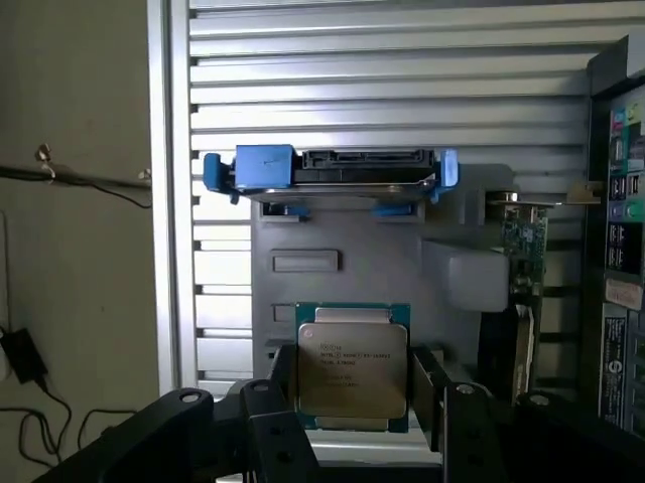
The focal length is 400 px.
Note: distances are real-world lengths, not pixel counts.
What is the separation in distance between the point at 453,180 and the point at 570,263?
222 millimetres

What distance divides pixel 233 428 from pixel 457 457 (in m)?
0.05

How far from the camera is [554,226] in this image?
328 millimetres

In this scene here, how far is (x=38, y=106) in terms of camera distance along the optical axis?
1199 mm

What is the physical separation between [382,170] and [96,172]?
1250mm

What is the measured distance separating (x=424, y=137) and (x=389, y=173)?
0.555 feet

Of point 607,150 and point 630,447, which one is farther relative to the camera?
point 607,150

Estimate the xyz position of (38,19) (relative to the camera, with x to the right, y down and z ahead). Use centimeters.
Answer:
(-85.1, -68.2, 118.0)

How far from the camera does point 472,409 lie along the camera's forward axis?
0.09m

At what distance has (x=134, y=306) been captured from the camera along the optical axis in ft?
3.99

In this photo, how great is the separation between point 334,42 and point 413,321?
24.4 centimetres

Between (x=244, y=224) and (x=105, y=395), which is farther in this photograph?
(x=105, y=395)

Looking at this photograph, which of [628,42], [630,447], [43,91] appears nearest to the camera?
[630,447]

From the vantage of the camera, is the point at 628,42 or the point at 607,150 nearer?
the point at 628,42

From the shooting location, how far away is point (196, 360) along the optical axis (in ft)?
1.18

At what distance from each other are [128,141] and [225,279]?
101.7 cm

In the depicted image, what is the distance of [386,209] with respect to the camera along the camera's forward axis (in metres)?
0.32

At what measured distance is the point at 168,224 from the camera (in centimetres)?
35.1

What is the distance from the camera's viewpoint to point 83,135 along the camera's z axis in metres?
1.19

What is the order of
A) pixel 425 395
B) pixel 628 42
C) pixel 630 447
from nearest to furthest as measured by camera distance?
1. pixel 630 447
2. pixel 425 395
3. pixel 628 42

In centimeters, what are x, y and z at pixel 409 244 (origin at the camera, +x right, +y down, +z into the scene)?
(7.3, -0.2, 32.9)

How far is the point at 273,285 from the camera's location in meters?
0.34

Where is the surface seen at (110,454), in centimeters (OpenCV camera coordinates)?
(-4.0, 3.9, 7.4)
